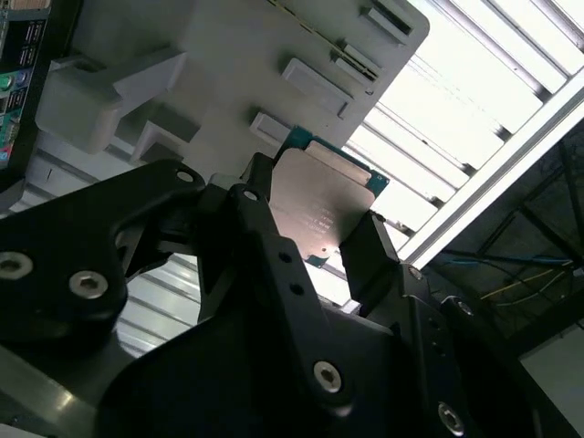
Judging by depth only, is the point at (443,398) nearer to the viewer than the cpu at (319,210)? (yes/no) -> Yes.
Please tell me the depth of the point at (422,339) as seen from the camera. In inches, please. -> The point at (422,339) sits about 3.3in away.
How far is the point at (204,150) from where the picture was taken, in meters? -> The camera is 0.306m from the point at (204,150).
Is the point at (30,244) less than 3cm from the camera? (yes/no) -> No.
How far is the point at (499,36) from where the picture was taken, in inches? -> Approximately 10.5in.
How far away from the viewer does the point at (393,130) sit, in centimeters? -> About 30.4cm from the camera.
